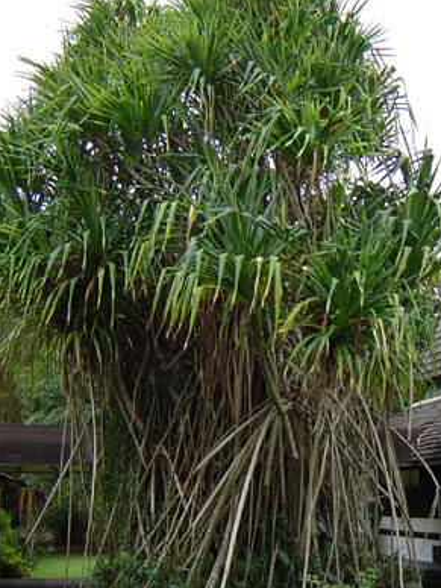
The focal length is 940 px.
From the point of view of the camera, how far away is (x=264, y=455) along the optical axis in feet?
32.0

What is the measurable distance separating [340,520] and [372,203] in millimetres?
3376

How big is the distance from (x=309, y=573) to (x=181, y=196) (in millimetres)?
4091

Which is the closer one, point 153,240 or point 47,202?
point 153,240

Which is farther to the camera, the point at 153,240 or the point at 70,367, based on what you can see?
the point at 70,367

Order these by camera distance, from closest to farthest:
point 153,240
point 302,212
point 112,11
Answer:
point 153,240 < point 302,212 < point 112,11

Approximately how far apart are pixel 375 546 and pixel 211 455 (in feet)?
9.41

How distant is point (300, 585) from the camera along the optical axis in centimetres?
981

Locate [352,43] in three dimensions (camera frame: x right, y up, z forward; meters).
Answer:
(1.43, 2.73, 10.36)

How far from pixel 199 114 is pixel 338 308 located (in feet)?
10.3

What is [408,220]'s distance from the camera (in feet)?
27.9

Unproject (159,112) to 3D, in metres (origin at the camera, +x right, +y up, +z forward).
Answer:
(-0.61, 1.81, 9.49)

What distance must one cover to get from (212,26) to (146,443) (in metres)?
4.37

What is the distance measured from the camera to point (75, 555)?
70.0ft

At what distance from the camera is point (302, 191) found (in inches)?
395

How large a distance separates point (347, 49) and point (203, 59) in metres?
1.74

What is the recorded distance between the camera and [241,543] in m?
9.84

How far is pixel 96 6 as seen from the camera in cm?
1144

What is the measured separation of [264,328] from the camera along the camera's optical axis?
31.1ft

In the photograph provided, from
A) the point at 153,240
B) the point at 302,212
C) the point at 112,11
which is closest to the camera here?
the point at 153,240

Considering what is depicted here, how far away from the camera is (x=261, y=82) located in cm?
978

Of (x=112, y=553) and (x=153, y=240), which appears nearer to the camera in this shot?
(x=153, y=240)

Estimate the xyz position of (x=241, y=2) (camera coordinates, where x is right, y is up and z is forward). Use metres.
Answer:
(0.24, 3.27, 10.68)
